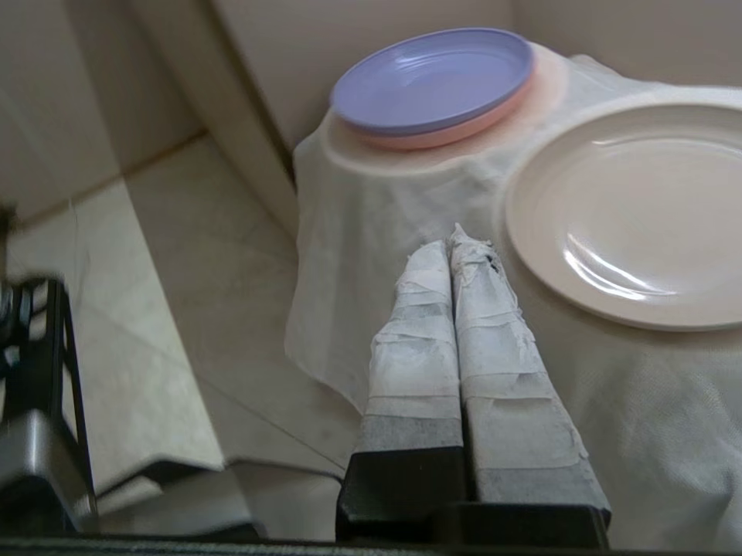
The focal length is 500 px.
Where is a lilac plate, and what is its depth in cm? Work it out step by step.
Pixel: (439, 78)
Opposite edges: (335, 109), (532, 53)
Span in pixels = √((532 − 335)² + (109 − 53)²) = 205 px
Physical span ≈ 19.9 cm
Depth = focal length × physical span ÷ span in pixels = 500 × 19.9 ÷ 205 = 48.5 cm
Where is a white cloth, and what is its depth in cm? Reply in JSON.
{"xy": [737, 422], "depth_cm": 24.6}
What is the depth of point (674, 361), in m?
0.263
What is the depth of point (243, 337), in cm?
108.4
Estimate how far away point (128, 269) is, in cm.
138.5
